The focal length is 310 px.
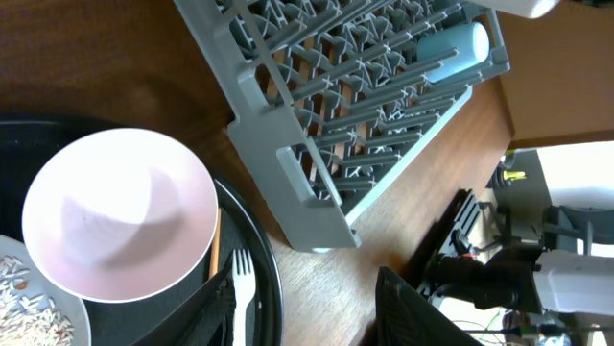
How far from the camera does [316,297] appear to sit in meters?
0.37

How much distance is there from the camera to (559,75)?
2.255ft

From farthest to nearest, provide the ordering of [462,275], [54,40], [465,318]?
[465,318] > [462,275] > [54,40]

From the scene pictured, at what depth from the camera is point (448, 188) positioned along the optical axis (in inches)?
23.00

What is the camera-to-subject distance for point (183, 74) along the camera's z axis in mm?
292

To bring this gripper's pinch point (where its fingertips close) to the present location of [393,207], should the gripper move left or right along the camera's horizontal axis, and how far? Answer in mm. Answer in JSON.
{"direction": "right", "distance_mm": 133}

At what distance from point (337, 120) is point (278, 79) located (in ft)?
0.50

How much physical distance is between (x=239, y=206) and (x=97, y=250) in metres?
0.12

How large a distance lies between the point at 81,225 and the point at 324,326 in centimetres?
28.4

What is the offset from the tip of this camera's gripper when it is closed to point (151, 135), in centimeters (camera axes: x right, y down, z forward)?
(-11.4, -6.2, 13.2)

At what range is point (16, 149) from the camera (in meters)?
0.22

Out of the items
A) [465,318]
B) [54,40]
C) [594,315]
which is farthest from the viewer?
[465,318]

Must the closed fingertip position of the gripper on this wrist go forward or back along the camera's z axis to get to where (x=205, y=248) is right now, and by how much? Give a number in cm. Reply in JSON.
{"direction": "forward", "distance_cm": 14.8}

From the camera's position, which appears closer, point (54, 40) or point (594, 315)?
point (54, 40)

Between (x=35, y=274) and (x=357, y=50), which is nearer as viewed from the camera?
(x=35, y=274)

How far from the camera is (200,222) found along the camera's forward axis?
255 mm

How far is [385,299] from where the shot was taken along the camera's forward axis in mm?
84

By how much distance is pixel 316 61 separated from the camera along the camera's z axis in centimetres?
37.7

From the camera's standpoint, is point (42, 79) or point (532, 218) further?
point (532, 218)

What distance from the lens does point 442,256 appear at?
49.5 centimetres

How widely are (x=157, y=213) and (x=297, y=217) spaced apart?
128 mm

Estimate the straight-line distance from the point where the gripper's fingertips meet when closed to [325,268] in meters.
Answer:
0.30

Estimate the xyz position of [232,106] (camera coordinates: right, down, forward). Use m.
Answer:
(-0.069, -0.061, 0.284)

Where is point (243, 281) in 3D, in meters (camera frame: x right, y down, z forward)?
(-0.063, 0.104, 0.301)

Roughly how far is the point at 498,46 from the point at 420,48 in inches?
6.15

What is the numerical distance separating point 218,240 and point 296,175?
9.8 centimetres

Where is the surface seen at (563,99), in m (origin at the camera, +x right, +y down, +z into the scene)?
(0.583, -0.168, 0.702)
